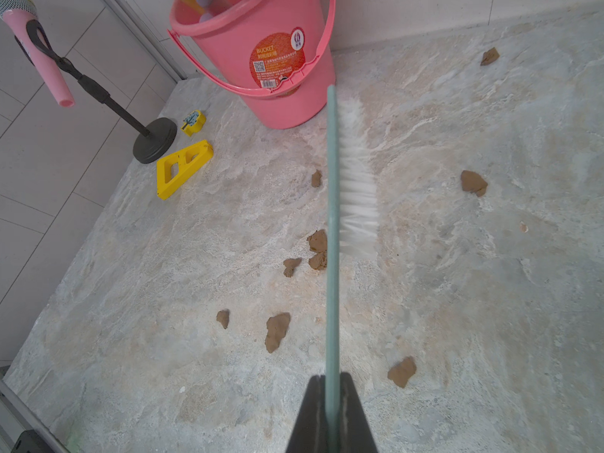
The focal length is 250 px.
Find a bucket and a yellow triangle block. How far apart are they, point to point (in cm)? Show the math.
Bucket: pixel (265, 41), depth ≈ 31.5 cm
Yellow triangle block: pixel (194, 154), depth ≈ 52.9 cm
Difference in the image plane ≈ 21.0 cm
Depth difference = 52.9 - 31.5 = 21.4 cm
Straight-line distance = √(difference in the image plane² + depth difference²) = √(21.0² + 21.4²) = 30.0 cm
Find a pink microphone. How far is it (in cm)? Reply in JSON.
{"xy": [23, 14], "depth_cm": 39.7}
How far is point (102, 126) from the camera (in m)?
0.584
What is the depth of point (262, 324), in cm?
33.0
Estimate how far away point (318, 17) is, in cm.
34.7
